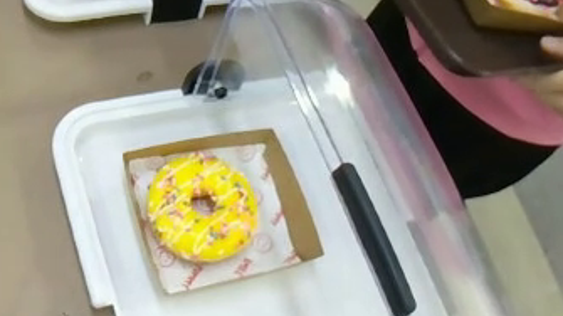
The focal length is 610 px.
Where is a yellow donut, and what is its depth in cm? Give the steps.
Position in the image: (209, 232)
Edges: (148, 207), (256, 207)
Size in pixels = 256 - 148 = 108 px
Actual size ≈ 9.0 cm
Distance from the camera = focal length * actual size / size in pixels = 610 * 9.0 / 108 = 50.8 cm
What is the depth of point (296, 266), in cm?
52.5
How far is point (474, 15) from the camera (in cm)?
42.7
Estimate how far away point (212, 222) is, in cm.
49.1
